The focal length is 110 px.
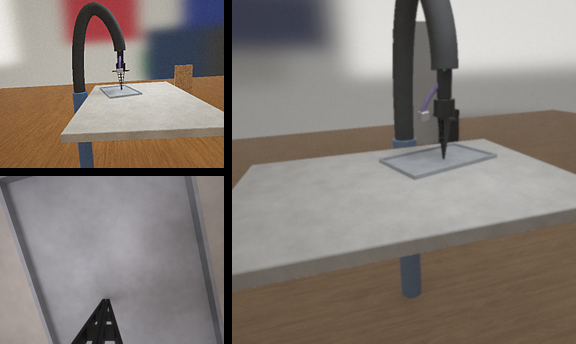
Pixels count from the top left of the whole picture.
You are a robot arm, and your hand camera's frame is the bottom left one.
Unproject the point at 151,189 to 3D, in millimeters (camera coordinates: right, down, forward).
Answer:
(41, -72, 111)

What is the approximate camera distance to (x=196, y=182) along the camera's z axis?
102 millimetres

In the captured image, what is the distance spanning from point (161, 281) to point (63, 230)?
12.0 cm

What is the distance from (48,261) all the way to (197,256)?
16.3 centimetres

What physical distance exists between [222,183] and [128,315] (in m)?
0.17

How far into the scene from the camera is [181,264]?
11.7cm

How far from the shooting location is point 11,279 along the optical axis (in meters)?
0.12

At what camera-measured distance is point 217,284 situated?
122 mm

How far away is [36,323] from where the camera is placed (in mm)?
127

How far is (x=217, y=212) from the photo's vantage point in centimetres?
11.5

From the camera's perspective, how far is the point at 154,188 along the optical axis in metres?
0.11

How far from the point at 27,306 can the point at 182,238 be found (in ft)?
0.63

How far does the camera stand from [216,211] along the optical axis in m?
0.12

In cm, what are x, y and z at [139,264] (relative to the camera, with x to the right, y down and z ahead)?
(3.0, 0.5, 11.7)

